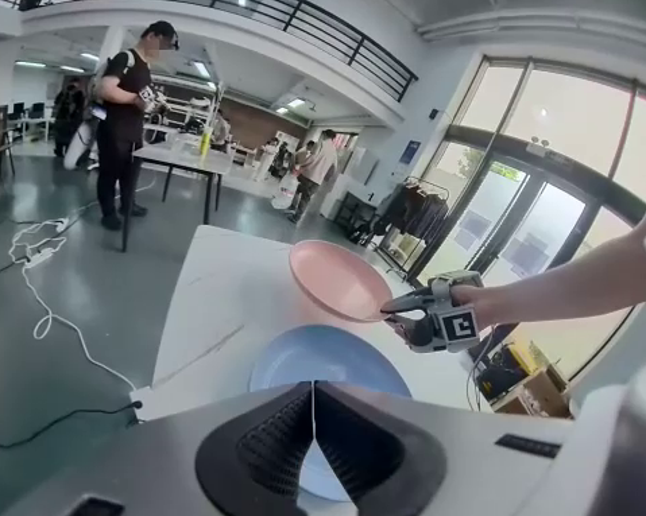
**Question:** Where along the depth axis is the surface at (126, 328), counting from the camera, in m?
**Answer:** 0.762 m

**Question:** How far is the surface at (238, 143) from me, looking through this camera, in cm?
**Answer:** 576.6 cm

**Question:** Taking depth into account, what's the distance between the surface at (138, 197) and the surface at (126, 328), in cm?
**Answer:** 197.7 cm

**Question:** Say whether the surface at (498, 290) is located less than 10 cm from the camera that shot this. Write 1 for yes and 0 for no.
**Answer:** 0

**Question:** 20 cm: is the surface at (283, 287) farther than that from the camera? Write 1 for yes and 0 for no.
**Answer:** 1

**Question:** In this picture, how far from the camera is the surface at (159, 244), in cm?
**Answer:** 143.3 cm

